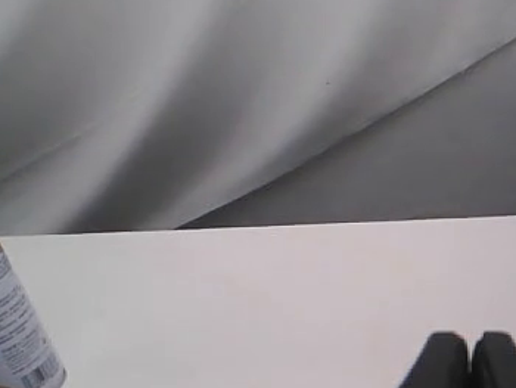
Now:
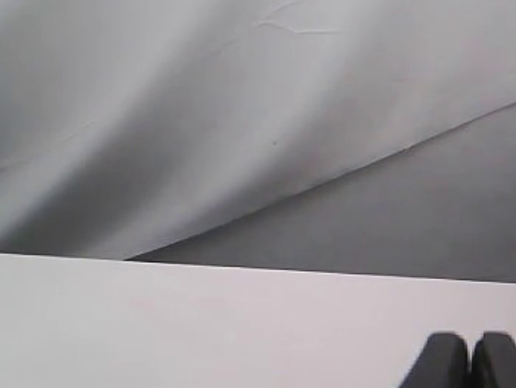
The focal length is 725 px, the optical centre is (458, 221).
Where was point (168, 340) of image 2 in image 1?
[256, 315]
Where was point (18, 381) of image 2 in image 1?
[123, 374]
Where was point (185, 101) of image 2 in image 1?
[232, 51]
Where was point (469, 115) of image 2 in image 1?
out of view
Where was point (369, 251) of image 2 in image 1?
[438, 180]
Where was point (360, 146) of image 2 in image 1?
[415, 75]
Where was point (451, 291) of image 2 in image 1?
out of view
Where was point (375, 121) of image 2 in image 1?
[426, 46]
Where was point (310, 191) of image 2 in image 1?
[371, 126]
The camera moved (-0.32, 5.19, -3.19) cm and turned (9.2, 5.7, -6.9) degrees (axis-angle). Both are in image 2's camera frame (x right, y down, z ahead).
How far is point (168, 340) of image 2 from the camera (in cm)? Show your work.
Same point in image 1: (256, 315)
Lens distortion: small
Corrected for the turn = (256, 315) rotated by (-9.2, -5.7, 6.9) degrees = (150, 411)
Shift in y = 411 − 340 = 71 px
Pixels from centre = 411 − 221 = 190 px
Depth = (focal length × move down − pixels from centre × move ahead) ÷ shift = (725 × 5.19 − 190 × (-3.19)) ÷ 71 = (3762.75 − (-606.1)) ÷ 71 = 4368.85 ÷ 71 = 61.5 cm
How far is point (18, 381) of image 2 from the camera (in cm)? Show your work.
Same point in image 1: (123, 374)
Lens distortion: small
Corrected for the turn = (123, 374) rotated by (-9.2, -5.7, 6.9) degrees = (-13, 462)
Shift in y = 462 − 381 = 81 px
Pixels from centre = 462 − 221 = 241 px
Depth = (focal length × move down − pixels from centre × move ahead) ÷ shift = (725 × 5.19 − 241 × (-3.19)) ÷ 81 = (3762.75 − (-768.79)) ÷ 81 = 4531.54 ÷ 81 = 55.9 cm
